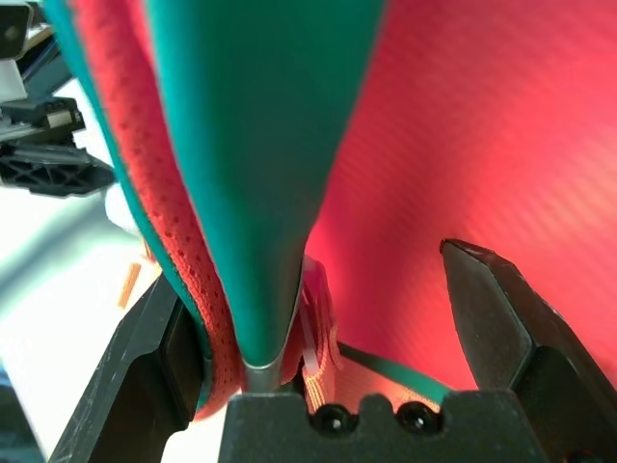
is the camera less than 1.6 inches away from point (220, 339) no
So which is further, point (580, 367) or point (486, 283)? point (486, 283)
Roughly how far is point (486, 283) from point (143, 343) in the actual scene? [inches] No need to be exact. 3 inches
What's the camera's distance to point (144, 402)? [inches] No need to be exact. 3 inches
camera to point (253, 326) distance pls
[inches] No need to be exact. 3 inches
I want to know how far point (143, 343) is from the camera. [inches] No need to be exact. 3 inches
